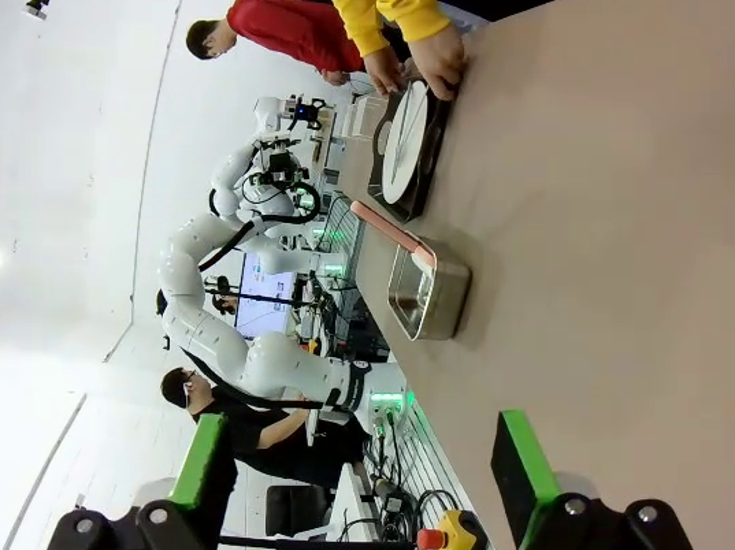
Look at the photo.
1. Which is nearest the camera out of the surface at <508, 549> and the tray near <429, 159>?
surface at <508, 549>
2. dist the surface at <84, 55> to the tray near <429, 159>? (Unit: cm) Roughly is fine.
364
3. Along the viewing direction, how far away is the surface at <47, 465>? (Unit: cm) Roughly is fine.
261
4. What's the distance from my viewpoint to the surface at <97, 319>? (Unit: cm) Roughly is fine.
377
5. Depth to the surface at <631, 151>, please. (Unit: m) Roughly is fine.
0.38
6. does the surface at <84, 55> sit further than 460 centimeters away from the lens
No.
